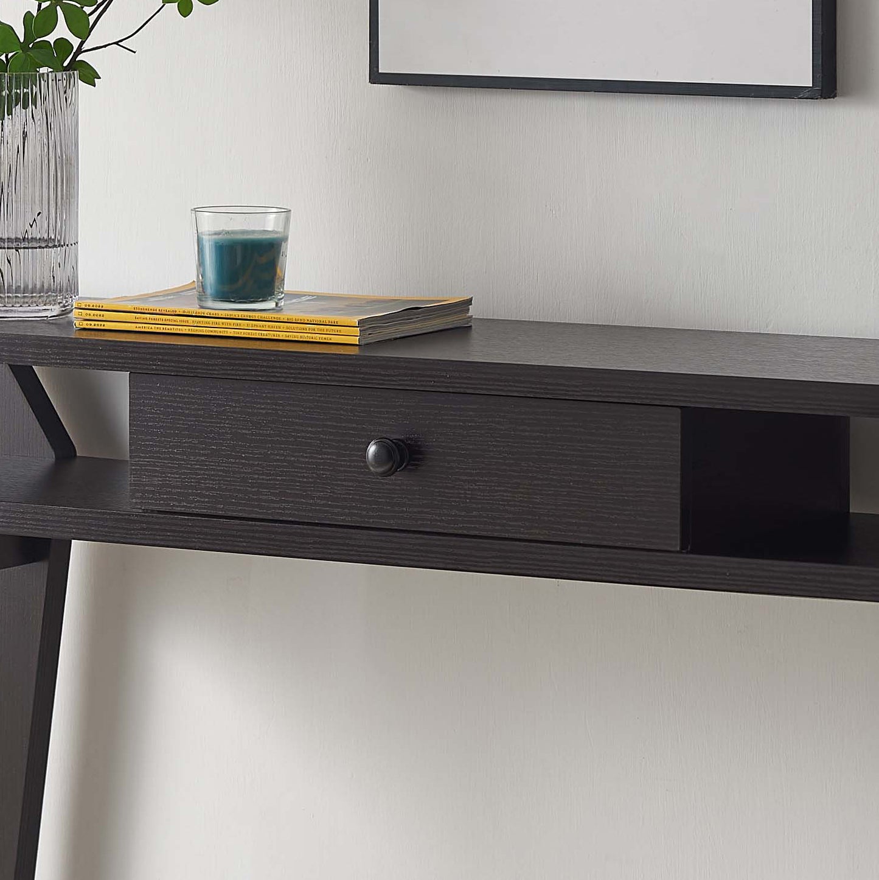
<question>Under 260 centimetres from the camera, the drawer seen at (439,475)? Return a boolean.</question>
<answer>true</answer>
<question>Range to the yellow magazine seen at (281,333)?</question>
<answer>I'd estimate 164.4 centimetres.</answer>
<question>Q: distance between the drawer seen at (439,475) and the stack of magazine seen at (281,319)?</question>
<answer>Straight line: 17.8 centimetres.</answer>
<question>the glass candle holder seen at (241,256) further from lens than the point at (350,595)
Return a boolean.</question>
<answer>false</answer>
